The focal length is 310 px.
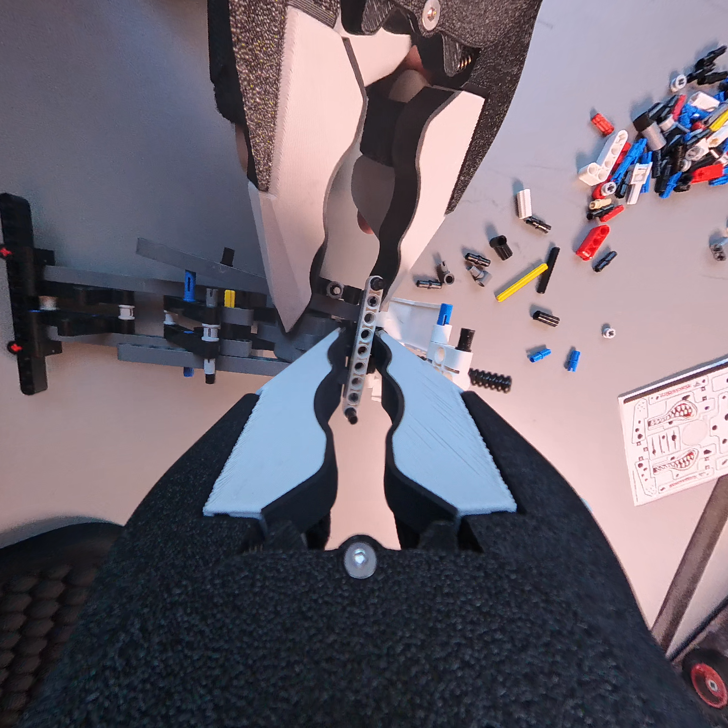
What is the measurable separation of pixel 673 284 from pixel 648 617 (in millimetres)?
319

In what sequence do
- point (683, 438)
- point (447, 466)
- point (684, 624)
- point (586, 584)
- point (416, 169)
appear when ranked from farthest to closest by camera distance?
point (684, 624) → point (683, 438) → point (416, 169) → point (447, 466) → point (586, 584)

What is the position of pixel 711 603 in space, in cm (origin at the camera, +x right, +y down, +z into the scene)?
(34.6, 23.8, 30.5)

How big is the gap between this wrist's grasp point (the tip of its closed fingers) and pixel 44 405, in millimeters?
206

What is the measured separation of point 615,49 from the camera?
0.613 feet

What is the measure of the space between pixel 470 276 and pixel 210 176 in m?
0.170

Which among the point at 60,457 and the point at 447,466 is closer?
the point at 447,466

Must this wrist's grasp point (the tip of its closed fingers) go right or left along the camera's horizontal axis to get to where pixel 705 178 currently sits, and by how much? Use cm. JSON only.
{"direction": "right", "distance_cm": 22.7}

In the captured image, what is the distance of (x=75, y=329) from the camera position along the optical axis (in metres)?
0.149

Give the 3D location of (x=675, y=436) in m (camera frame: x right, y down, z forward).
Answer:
(0.258, 0.060, 0.252)

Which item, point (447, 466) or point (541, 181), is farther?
point (541, 181)

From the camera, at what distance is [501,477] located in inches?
2.76

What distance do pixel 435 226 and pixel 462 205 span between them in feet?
0.265

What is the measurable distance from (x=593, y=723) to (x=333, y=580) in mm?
36

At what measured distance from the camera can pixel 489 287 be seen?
20.9cm

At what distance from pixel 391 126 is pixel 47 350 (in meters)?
0.210

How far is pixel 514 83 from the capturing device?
109 mm

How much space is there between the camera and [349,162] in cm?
18.2

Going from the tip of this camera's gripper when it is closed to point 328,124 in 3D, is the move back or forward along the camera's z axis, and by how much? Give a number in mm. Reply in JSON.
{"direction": "back", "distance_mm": 64}

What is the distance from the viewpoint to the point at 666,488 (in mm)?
264

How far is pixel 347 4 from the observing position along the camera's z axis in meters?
0.079

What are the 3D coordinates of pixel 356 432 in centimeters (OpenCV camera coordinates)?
(-0.6, 4.9, 22.0)

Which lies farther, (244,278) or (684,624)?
(684,624)

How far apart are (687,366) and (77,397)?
440 mm

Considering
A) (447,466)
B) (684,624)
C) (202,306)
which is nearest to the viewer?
(447,466)

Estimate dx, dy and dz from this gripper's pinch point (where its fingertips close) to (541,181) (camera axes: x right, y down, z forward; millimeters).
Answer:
(115, -104, 46)

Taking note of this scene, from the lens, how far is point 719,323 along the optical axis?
23.8 cm
